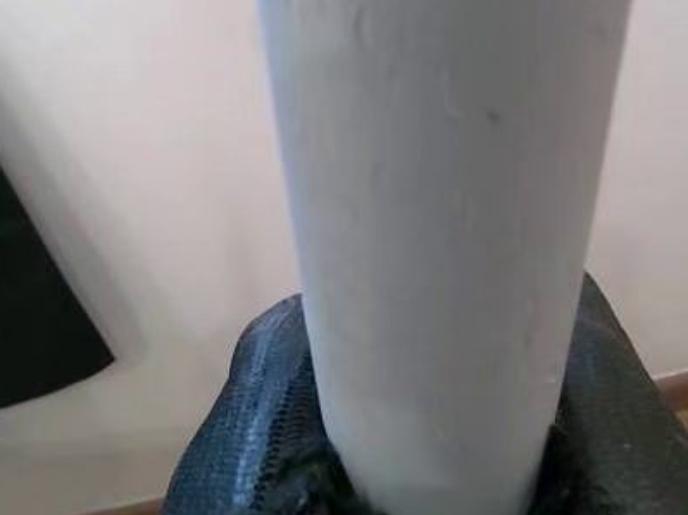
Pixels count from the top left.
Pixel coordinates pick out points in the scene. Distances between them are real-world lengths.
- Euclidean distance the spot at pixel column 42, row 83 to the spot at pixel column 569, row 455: 0.507 m
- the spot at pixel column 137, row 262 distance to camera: 0.608 m
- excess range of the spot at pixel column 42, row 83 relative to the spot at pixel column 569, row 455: 0.427 m
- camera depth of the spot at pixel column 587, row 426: 0.063 m
